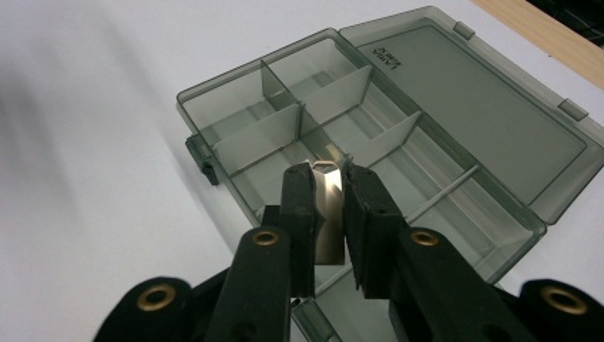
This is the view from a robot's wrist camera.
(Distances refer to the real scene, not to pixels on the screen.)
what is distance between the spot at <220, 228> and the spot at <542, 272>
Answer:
8.3 inches
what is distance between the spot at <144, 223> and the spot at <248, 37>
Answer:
7.3 inches
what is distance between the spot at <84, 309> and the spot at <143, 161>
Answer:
3.8 inches
